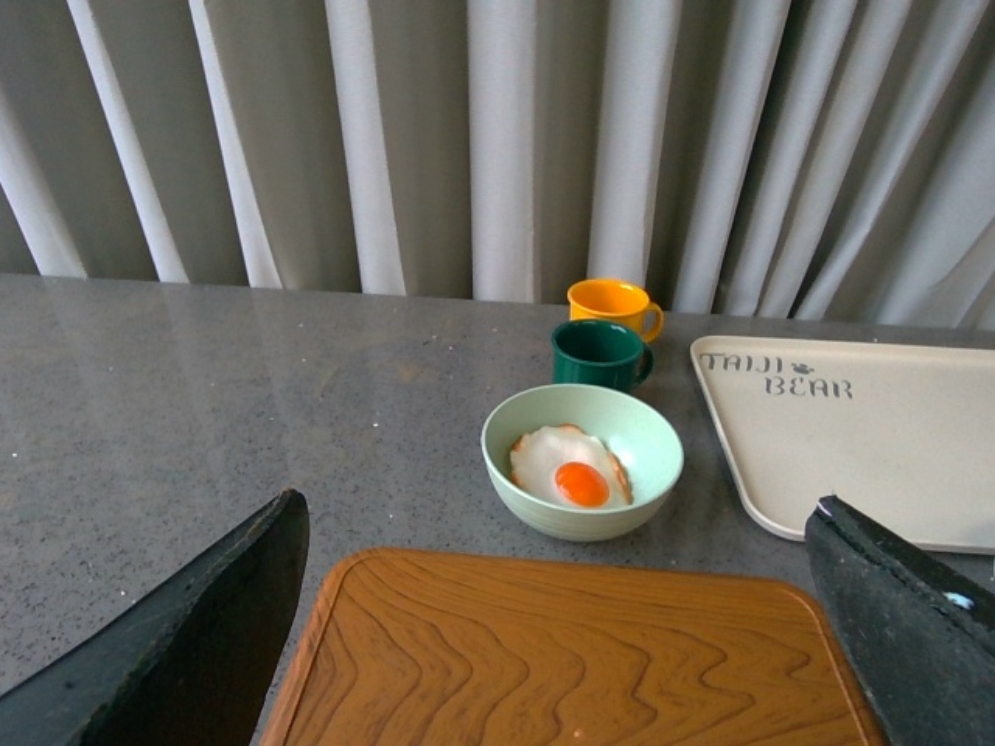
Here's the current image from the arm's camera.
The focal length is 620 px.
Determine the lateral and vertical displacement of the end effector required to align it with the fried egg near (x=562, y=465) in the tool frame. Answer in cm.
right 3.7 centimetres and down 19.7 centimetres
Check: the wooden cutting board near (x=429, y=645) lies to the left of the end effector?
yes
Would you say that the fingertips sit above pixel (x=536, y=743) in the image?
yes
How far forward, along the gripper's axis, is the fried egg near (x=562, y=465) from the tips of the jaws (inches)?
around 10.6 inches
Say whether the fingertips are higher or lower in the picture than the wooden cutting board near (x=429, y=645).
higher
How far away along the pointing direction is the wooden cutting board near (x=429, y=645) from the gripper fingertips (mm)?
around 138 millimetres
